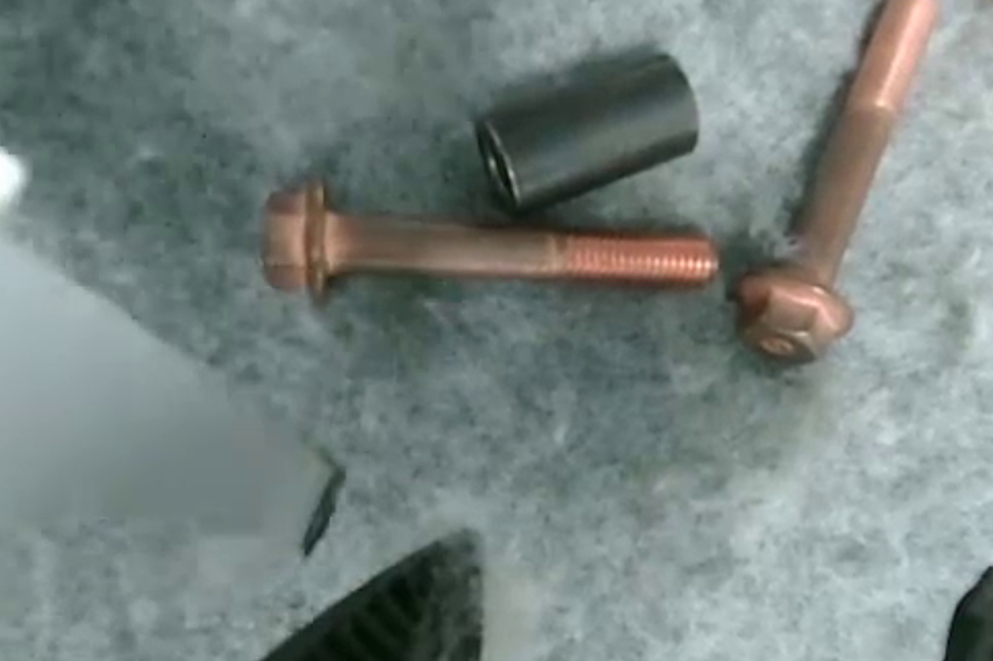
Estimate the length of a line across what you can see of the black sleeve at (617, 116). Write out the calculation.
True size ≈ 3.6 cm
Edge pixels: (485, 167), (691, 88)
Apparent size = √((691 − 485)² + (167 − 88)²) = 221 px
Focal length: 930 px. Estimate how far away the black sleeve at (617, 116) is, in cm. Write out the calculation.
Distance = focal length × true size / apparent size = 930 × 3.6 / 221 = 15.1 cm
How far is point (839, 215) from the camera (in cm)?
16.1
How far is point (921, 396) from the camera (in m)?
0.17
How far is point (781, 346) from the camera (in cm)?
15.6
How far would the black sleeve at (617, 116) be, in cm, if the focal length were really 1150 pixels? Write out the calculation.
Distance = focal length × true size / apparent size = 1150 × 3.6 / 221 = 18.7 cm
